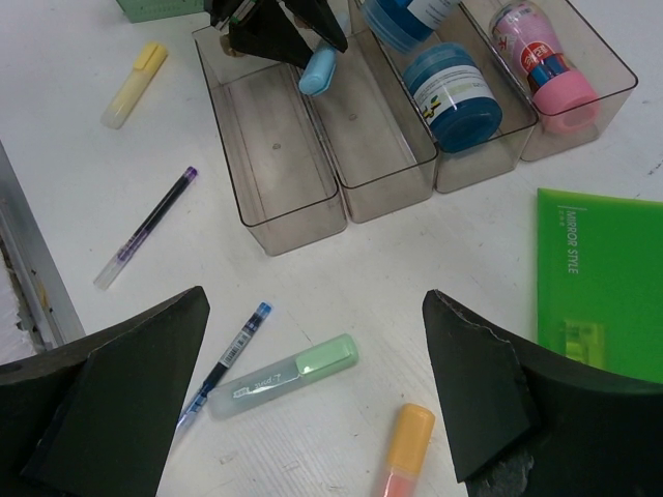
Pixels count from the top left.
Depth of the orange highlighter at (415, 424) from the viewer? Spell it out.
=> Two hundred seventy-two millimetres.
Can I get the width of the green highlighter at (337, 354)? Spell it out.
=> Twenty-three millimetres.
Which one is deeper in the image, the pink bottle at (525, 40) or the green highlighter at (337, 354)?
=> The pink bottle.
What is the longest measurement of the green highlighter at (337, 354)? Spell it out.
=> One hundred twenty millimetres.
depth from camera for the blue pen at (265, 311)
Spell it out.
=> Three hundred thirty-three millimetres.
